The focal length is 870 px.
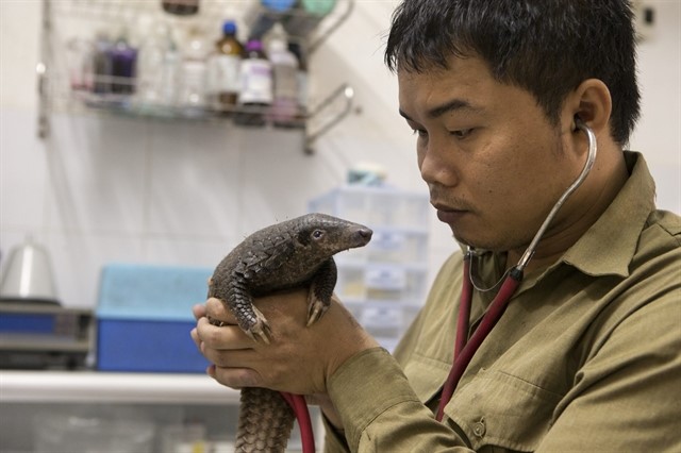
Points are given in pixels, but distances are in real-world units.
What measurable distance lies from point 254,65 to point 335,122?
0.39 metres

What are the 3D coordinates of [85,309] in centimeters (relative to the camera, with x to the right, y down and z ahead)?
(-73, 24, 249)

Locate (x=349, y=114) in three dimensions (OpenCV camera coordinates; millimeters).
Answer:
(32, -397, 3088)

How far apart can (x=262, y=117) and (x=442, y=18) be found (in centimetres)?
179

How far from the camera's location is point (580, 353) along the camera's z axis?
1008mm

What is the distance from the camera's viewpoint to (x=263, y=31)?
2.83m

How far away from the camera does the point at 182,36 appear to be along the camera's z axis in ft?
9.46

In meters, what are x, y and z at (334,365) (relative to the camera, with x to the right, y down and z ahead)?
(-0.01, 0.17, 1.09)

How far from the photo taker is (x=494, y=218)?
3.49ft

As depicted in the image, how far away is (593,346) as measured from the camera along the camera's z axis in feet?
3.25

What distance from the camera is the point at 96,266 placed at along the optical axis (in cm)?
282

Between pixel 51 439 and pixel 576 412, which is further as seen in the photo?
pixel 51 439

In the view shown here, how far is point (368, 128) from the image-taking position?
10.2ft

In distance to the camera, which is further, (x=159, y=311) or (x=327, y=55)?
(x=327, y=55)

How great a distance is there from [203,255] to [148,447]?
695 mm

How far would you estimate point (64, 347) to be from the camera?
7.92 ft

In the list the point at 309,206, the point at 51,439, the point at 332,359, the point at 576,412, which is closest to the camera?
the point at 576,412

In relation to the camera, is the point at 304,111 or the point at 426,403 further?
the point at 304,111

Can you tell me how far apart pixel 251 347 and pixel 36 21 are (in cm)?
208

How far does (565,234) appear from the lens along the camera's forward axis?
1.13 meters

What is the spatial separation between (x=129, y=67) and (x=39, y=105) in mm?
328

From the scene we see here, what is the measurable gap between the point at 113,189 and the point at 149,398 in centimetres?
79

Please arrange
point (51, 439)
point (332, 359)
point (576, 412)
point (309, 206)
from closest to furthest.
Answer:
point (576, 412)
point (332, 359)
point (51, 439)
point (309, 206)
